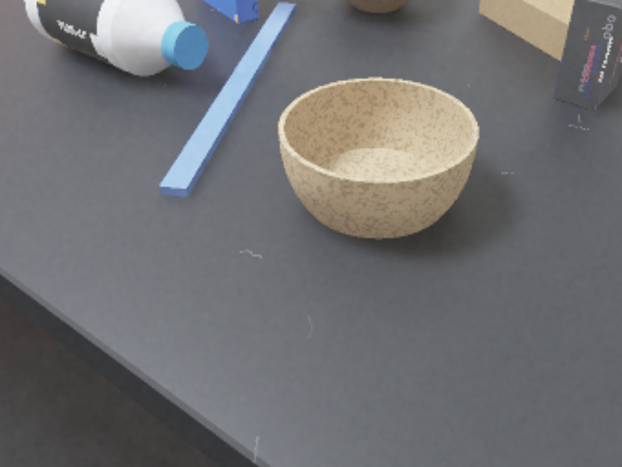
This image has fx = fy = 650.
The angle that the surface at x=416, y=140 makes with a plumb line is 22 degrees.
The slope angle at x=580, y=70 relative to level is 90 degrees.
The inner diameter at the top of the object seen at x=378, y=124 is 10 centimetres.
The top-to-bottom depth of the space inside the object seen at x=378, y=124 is 4 centimetres.
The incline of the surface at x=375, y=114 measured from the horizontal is 78 degrees.
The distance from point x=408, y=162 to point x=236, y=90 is 14 centimetres.
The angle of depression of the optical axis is 40 degrees.
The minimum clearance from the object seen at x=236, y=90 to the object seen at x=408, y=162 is 6 centimetres.
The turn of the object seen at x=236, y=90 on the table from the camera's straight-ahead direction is 14 degrees.
